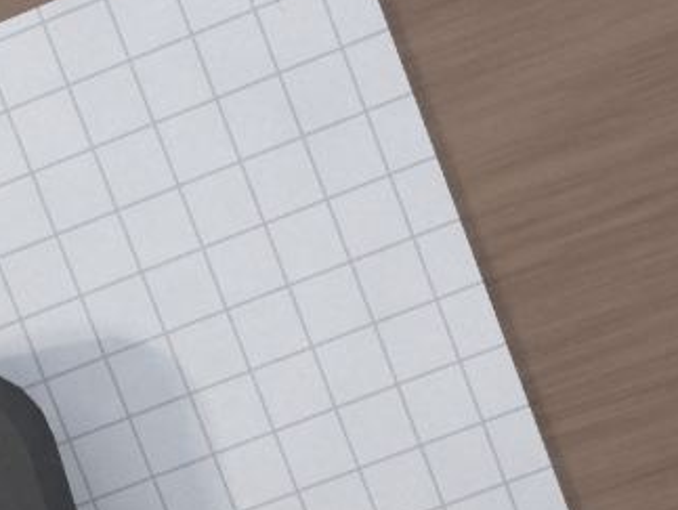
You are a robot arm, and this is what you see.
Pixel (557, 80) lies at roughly 258 mm from the camera.
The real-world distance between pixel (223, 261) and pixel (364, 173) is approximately 42 mm.
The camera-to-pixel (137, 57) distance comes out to 246 mm.
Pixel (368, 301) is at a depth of 250 mm.
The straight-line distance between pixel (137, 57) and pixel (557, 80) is 106 mm.
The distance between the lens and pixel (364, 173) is 251 mm.
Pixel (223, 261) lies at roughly 247 mm from the camera.
